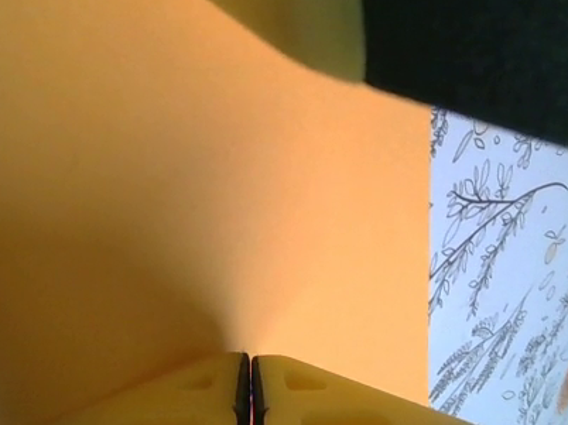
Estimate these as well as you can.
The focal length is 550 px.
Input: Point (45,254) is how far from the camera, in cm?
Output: roughly 6.6cm
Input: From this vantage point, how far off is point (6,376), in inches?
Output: roughly 2.7in
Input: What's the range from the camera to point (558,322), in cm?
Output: roughly 23.8cm
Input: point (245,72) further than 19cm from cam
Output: no
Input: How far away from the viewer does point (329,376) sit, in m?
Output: roughly 0.082m
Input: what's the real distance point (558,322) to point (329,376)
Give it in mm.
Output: roughly 191mm
